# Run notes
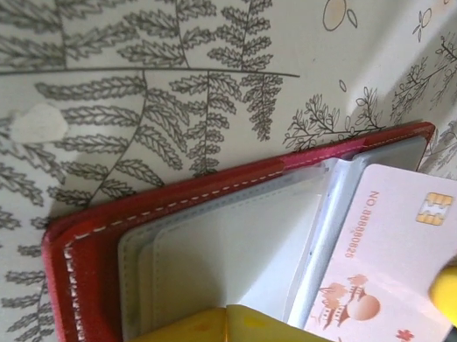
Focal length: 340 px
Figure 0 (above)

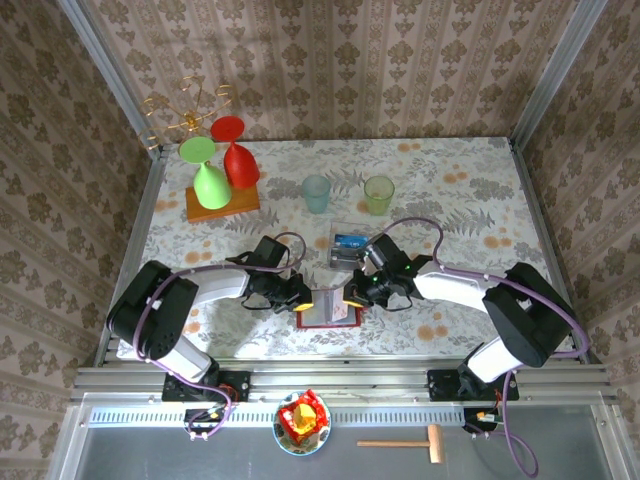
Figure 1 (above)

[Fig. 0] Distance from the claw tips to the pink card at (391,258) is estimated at 2.5 inches.
